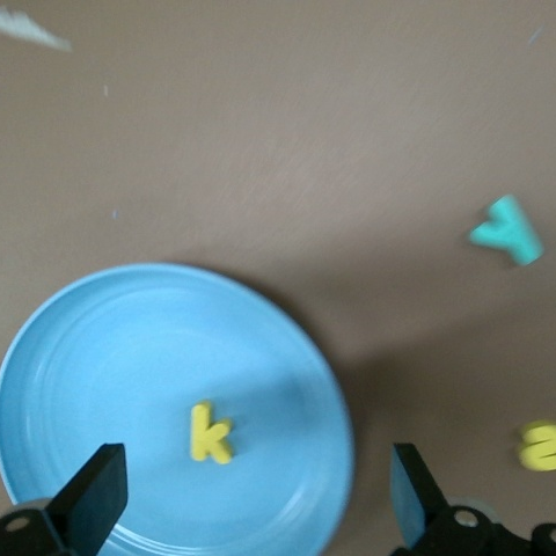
Left or right of the gripper: the blue plate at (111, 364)? Reply in plain English. I'd say left.
How much further along its pointing direction must the tool tip go to reach the level of the blue plate in cm? Reply in plain English. About 9.1 cm, forward only.
